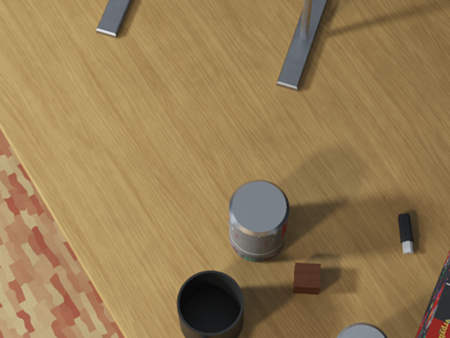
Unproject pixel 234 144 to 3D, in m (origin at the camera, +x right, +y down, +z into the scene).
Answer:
(0.013, -0.034, 1.516)

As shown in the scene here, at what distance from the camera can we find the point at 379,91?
5.067ft

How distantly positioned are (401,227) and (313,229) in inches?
4.48

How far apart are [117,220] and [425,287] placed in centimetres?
40.9

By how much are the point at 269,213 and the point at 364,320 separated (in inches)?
7.64

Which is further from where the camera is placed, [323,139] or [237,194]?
[323,139]

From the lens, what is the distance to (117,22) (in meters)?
1.576

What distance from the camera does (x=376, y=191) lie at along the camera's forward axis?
148.8 cm

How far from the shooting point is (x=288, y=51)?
155.7 cm

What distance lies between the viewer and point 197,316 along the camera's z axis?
142.0 cm

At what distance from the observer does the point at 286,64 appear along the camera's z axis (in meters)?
1.548

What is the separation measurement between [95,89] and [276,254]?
1.131ft

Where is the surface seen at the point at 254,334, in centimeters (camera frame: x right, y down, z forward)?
(3.8, 20.9, 141.4)

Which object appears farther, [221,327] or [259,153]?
[259,153]

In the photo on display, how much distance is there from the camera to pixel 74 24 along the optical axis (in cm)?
158.9

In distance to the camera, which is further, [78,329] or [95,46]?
[78,329]

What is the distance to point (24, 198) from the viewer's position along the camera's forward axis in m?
2.224
